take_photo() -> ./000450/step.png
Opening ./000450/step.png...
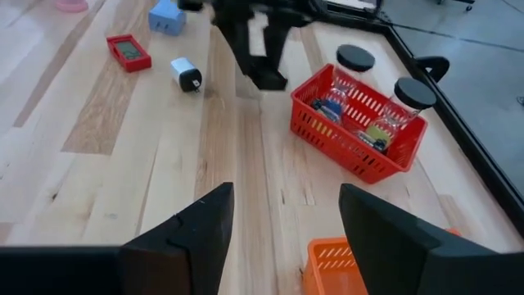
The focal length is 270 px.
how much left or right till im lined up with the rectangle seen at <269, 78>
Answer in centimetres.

left 0.4

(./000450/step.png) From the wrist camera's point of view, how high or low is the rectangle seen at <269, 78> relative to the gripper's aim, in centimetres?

up 2.4

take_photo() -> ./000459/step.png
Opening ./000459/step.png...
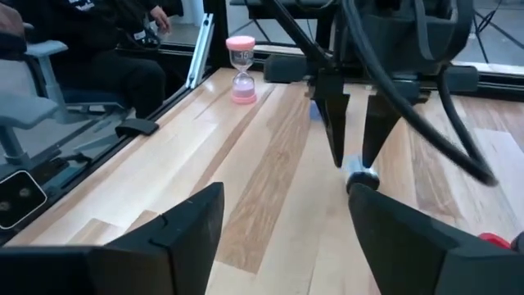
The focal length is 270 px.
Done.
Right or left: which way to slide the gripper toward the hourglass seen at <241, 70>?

left

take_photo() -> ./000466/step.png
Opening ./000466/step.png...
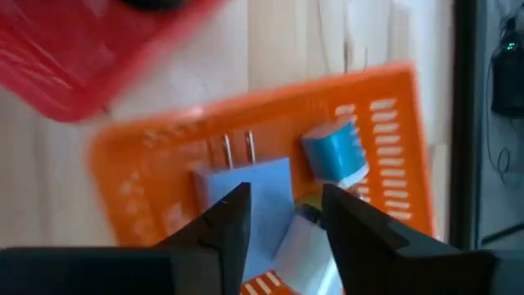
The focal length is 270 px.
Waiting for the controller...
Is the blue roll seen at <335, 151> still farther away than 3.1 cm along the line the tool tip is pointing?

yes

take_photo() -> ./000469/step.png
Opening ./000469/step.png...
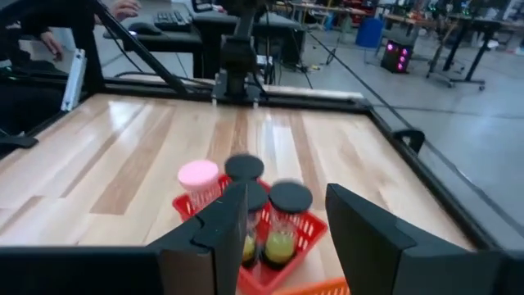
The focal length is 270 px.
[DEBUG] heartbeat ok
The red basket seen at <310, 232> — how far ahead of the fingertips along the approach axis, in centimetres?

16.5

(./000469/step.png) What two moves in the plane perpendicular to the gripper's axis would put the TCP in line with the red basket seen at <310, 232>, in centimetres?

right 4.7, then down 14.9

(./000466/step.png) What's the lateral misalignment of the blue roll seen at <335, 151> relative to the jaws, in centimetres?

right 3.1

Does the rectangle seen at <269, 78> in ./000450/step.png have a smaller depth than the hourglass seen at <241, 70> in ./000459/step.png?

yes

